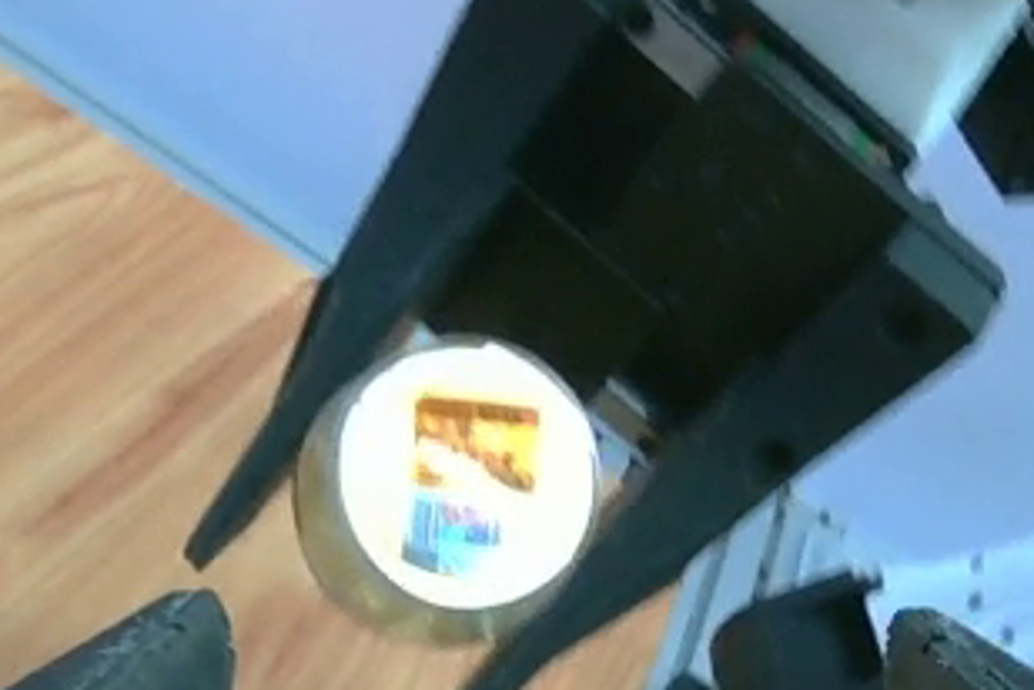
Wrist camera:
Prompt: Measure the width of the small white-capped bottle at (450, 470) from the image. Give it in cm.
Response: 4.6 cm.

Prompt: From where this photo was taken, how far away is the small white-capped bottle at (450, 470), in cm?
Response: 18.5 cm.

